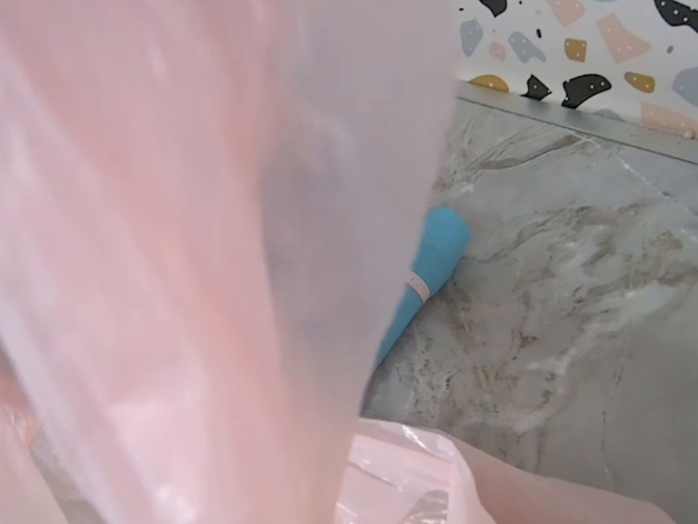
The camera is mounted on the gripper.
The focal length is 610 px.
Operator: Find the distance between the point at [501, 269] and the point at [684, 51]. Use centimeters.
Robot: About 20.1 centimeters.
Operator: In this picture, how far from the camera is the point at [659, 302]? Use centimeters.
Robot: It's roughly 42.0 centimeters from the lens.
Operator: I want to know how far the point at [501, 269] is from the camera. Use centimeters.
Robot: Roughly 48.5 centimeters.
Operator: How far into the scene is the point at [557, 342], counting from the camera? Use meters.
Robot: 0.424 meters, roughly.
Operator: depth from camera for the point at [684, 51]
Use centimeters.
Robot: Roughly 50.2 centimeters.
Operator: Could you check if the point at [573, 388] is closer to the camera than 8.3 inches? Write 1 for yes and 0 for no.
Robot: 0
